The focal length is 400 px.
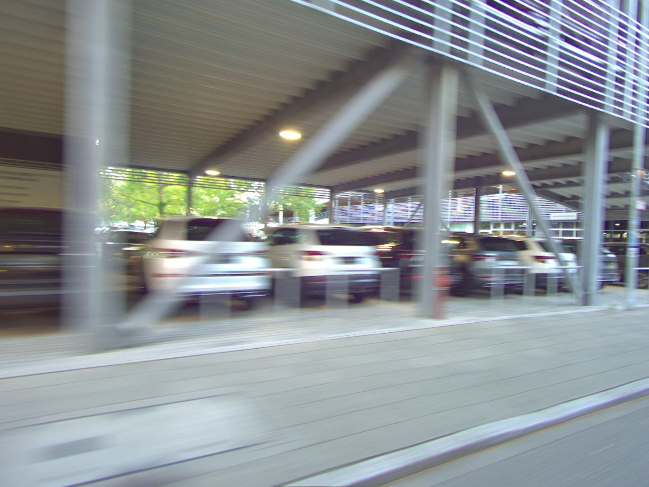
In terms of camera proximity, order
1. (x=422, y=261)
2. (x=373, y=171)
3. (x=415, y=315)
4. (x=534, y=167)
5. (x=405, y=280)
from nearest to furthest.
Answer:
1. (x=415, y=315)
2. (x=422, y=261)
3. (x=405, y=280)
4. (x=534, y=167)
5. (x=373, y=171)

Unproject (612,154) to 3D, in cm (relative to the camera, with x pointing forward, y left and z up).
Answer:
(1847, -1314, 390)

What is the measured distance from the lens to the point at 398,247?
8.50 m

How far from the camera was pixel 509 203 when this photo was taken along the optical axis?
33618mm

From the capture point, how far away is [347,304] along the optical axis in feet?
24.8

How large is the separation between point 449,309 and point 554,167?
17.2 meters

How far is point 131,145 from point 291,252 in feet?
50.4

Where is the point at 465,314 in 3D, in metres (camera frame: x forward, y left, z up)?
(6.89, -2.43, -1.17)

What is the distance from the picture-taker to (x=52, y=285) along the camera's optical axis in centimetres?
485

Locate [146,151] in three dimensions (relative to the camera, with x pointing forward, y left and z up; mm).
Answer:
(20294, 9094, 4495)

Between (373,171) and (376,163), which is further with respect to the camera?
(373,171)

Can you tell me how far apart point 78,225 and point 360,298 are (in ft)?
18.0

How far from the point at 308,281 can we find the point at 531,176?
747 inches

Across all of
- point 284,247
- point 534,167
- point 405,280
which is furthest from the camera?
point 534,167

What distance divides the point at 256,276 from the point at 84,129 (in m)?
3.12

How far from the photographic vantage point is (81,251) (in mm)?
4250

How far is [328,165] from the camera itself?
20045mm

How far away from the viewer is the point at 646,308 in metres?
8.79

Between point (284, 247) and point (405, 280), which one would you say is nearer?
point (284, 247)

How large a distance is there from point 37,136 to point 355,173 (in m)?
16.9

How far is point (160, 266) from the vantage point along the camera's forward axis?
5915 millimetres

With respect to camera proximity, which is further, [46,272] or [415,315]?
[415,315]

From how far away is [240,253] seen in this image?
6.32 metres
